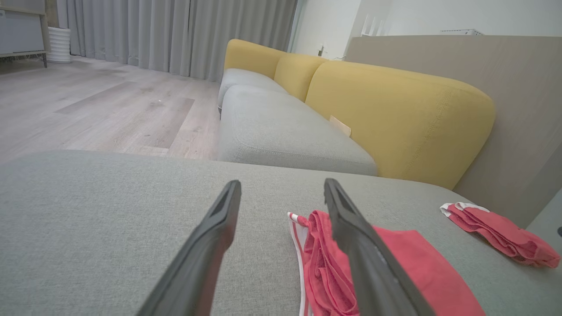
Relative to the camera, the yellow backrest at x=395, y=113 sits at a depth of 81.4 centimetres.
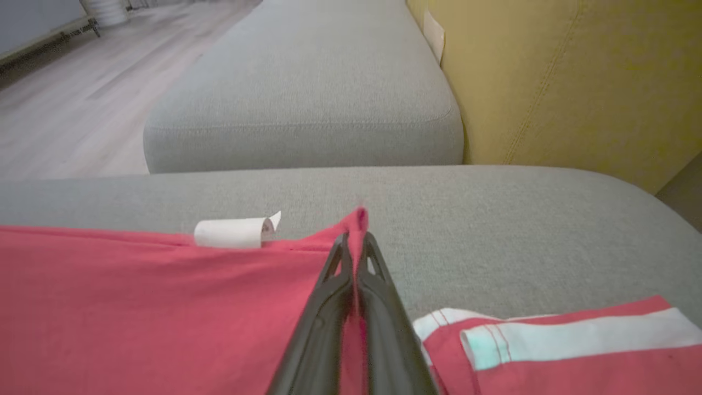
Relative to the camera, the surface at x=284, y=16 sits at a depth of 74.3 centimetres.
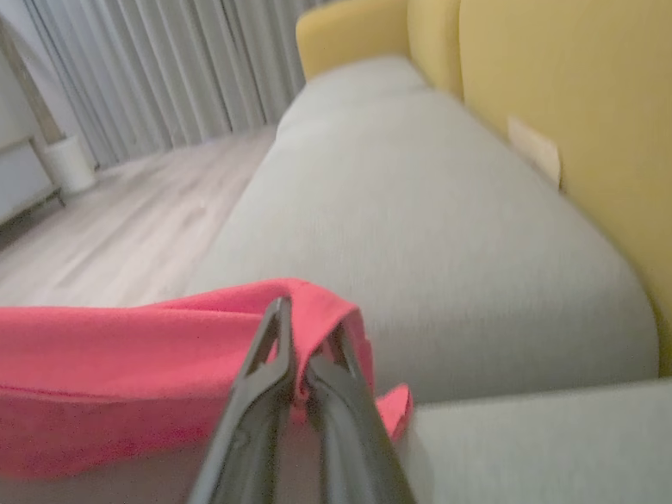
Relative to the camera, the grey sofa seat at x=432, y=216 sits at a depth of 58.8 centimetres.
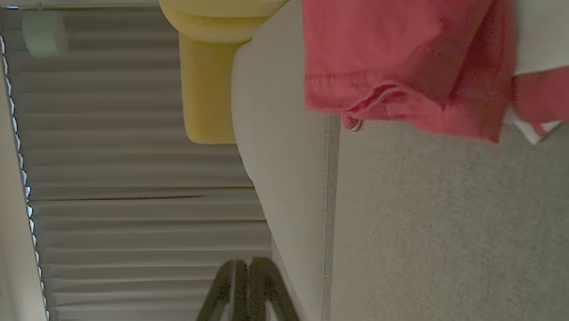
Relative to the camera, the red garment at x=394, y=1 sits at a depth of 17.7 centimetres.
